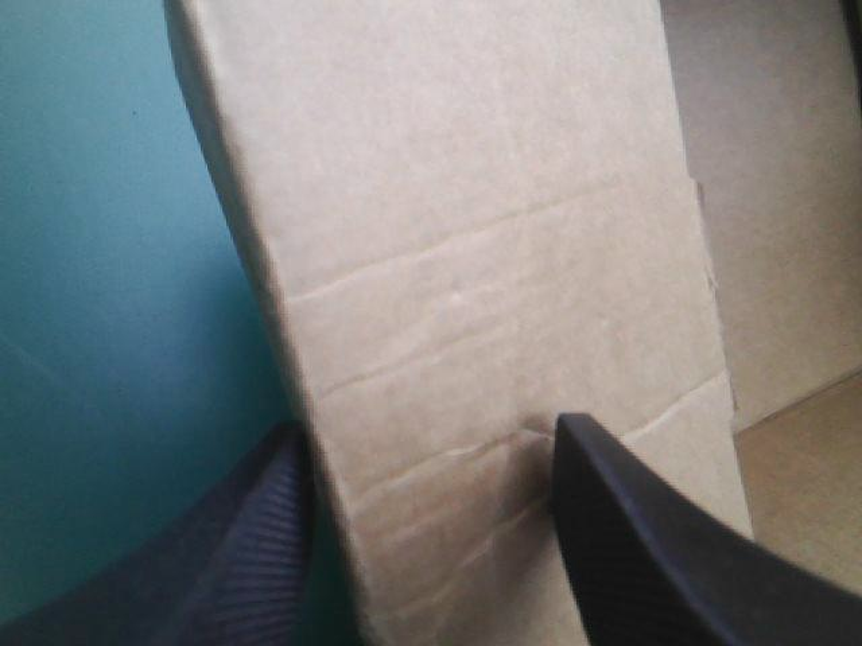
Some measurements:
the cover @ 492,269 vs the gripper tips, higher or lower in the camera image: Higher.
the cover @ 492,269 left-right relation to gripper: Right.
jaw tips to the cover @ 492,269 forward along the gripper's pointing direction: 1.5 cm.
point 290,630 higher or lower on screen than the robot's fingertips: Lower.
